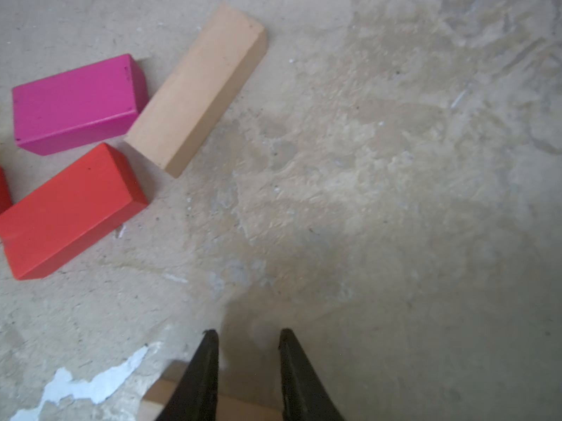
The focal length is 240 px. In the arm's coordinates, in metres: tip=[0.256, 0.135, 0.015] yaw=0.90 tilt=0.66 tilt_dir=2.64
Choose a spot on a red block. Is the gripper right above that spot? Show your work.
Red block: pixel (92, 198)
Spot straight below the gripper: (246, 338)
Offset right in the picture: about -0.066 m
Offset up in the picture: about 0.055 m
Picture right, in the arm's axes = (cos(yaw), sin(yaw)) = (cos(0.90), sin(0.90)) = (0.622, 0.783)
Picture up, in the arm's axes = (-sin(yaw), cos(yaw)) = (-0.783, 0.622)
Move = offset right * picture right + offset up * picture up = -0.066 * (0.622, 0.783) + 0.055 * (-0.783, 0.622) = (-0.084, -0.017) m
Target = tip + move = (0.256, 0.135) + (-0.084, -0.017) = (0.172, 0.118) m
Length of the move = sqrt((-0.084)^2 + (-0.017)^2) = 0.086 m
Lined up (within 0.02 m)? 0.086 >= 0.02, so no
